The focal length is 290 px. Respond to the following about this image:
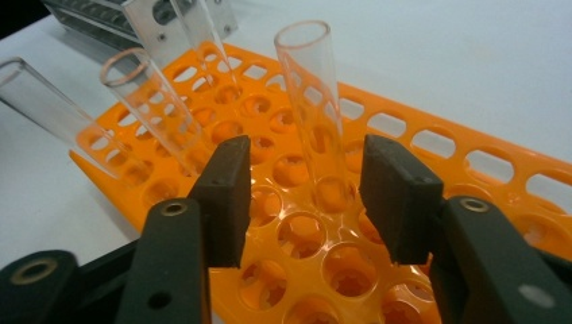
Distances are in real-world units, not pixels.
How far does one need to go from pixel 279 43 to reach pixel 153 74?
1.47 inches

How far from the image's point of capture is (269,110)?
0.529 ft

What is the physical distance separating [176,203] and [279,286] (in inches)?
2.33

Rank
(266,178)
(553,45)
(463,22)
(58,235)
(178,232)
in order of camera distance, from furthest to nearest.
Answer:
(463,22) → (553,45) → (58,235) → (266,178) → (178,232)

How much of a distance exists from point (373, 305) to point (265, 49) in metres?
0.251

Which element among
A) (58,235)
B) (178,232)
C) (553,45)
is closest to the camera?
(178,232)

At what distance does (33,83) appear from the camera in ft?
0.321

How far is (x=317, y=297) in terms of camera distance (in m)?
0.101

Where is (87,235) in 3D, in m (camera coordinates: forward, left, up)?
(0.193, 0.131, -0.049)

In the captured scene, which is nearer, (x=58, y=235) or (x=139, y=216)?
(x=139, y=216)

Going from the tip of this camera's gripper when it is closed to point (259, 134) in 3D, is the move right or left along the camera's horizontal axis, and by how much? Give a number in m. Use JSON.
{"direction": "left", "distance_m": 0.022}

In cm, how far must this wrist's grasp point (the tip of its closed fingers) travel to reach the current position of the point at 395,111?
6.3

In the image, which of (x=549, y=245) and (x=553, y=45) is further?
(x=553, y=45)

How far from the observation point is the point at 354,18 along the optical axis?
0.950ft

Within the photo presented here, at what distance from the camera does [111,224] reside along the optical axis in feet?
0.638

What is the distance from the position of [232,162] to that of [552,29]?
286 mm

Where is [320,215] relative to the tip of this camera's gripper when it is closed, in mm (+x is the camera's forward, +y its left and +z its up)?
(6, -5, -15)

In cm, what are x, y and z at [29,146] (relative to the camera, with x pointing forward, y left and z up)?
(26.0, 22.9, 1.4)

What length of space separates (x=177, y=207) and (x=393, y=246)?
5.7 centimetres

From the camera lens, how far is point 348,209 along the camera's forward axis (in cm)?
11.8

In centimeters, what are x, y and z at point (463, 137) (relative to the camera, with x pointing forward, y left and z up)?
(12.8, -7.8, 1.1)

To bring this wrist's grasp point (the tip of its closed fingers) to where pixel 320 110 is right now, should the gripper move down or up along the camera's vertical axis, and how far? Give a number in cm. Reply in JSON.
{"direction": "up", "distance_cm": 2.3}

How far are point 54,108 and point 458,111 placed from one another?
222 millimetres

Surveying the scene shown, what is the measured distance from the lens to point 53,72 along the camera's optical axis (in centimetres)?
33.2

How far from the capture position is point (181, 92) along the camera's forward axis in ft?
0.605

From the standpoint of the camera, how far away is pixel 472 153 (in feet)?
0.579

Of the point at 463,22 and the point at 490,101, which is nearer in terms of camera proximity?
the point at 490,101
